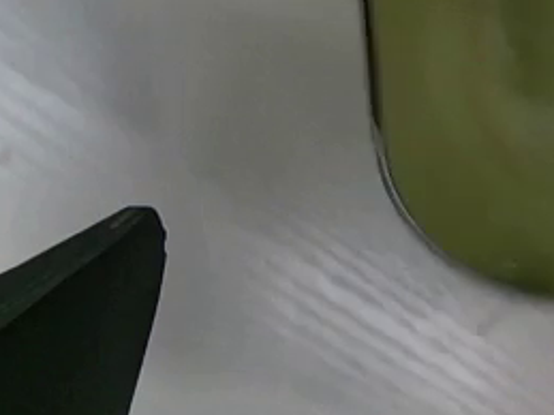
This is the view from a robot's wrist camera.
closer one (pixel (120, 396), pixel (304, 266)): Pixel (120, 396)
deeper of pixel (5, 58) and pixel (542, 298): Pixel (542, 298)
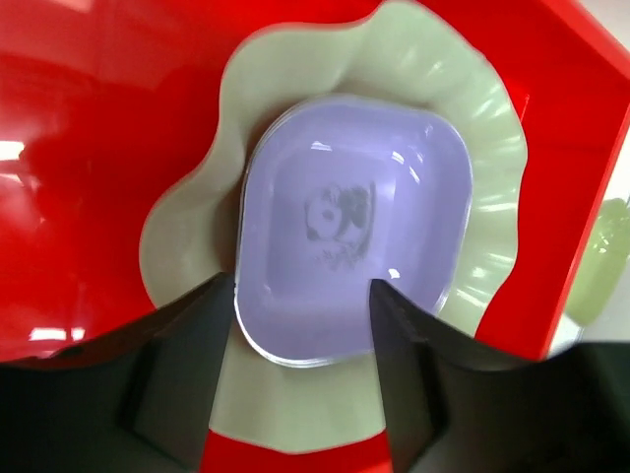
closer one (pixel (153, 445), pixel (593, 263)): Pixel (153, 445)
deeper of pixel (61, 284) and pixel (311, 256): Pixel (311, 256)
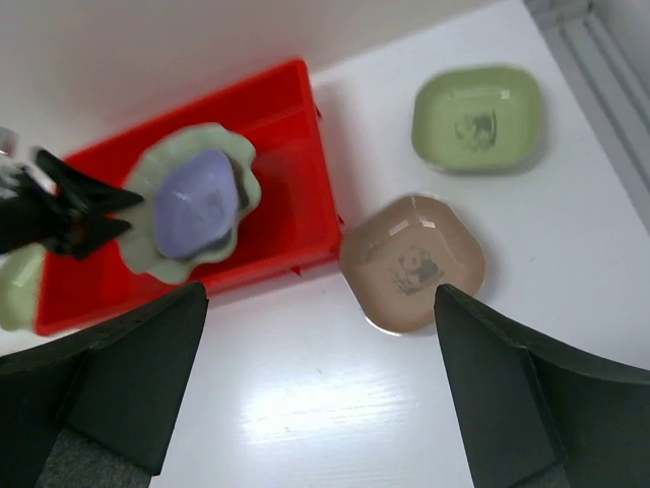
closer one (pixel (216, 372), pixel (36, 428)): Pixel (36, 428)
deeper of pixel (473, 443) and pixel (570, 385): Pixel (473, 443)
